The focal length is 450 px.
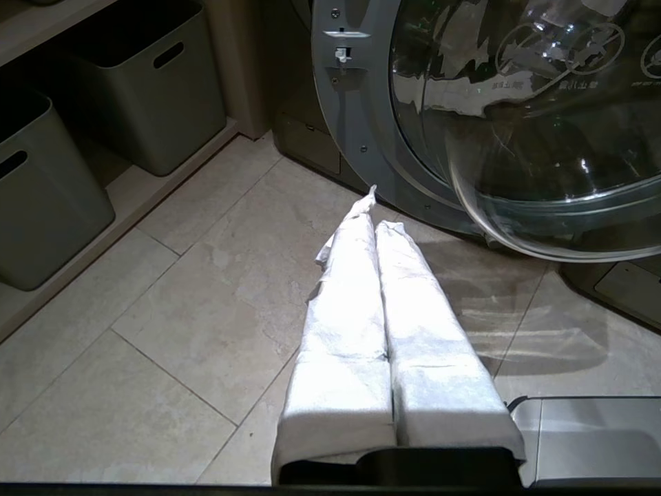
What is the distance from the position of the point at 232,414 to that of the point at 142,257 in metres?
0.423

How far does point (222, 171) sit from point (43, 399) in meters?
0.633

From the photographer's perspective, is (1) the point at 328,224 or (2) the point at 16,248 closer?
(2) the point at 16,248

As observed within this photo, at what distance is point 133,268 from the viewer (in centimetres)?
100.8

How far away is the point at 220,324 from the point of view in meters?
0.926

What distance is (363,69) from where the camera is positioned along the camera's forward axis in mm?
438

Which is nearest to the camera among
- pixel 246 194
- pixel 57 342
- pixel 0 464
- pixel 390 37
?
pixel 390 37

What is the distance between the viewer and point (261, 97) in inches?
43.21

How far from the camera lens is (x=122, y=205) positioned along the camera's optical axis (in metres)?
1.061

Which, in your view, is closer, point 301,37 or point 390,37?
point 390,37

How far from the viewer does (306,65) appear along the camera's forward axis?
892 millimetres

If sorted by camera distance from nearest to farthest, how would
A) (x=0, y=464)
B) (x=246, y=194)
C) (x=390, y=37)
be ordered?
(x=390, y=37) < (x=0, y=464) < (x=246, y=194)

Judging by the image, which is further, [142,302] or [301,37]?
[142,302]

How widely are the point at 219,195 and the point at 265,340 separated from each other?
40.2 cm

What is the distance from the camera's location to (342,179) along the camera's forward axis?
1.090 metres

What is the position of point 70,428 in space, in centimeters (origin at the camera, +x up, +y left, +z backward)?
(-33.6, 48.3, -82.9)

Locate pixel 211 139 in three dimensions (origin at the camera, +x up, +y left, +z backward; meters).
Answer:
(0.276, 0.305, -1.153)

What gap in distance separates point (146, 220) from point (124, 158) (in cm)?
17.9

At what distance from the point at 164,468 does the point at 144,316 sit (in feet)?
1.008

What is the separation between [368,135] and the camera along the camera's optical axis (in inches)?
19.74

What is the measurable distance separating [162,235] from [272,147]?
36.7cm

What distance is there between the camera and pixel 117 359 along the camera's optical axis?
2.941 feet

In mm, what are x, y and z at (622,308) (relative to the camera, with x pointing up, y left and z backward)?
(-123, -586, -899)
